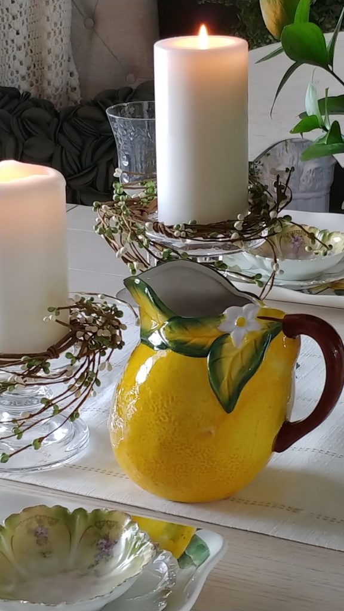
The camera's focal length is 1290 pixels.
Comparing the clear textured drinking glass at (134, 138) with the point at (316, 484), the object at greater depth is the clear textured drinking glass at (134, 138).
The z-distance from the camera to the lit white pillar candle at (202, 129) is 97.8cm.
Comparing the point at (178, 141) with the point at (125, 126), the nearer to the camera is the point at (178, 141).
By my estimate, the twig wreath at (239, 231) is 99.5cm from the camera.
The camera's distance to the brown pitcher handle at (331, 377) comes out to 92.4cm.
